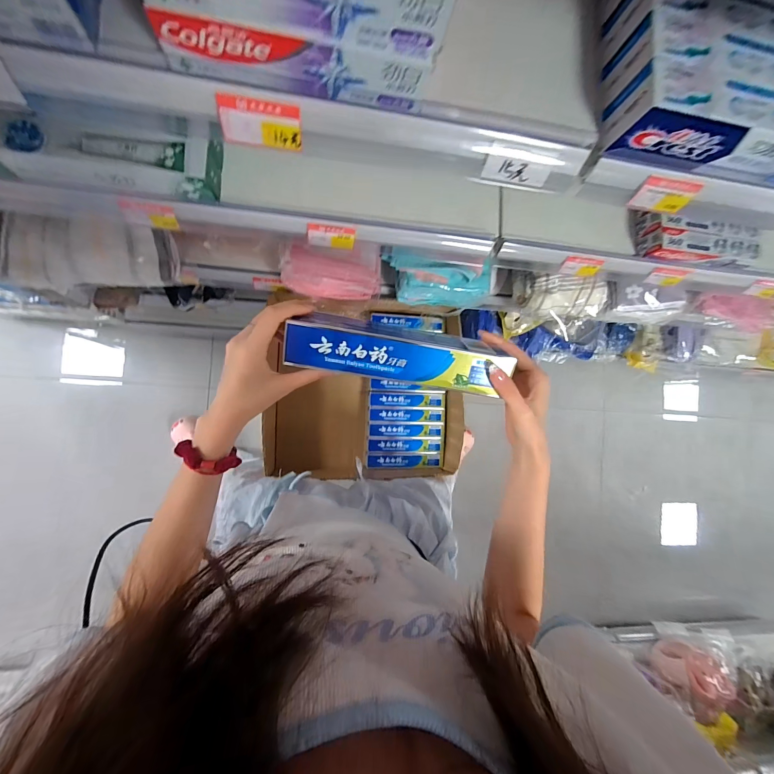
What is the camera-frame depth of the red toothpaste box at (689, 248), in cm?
56.2
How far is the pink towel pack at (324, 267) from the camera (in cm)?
63.3
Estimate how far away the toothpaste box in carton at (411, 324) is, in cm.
80.0
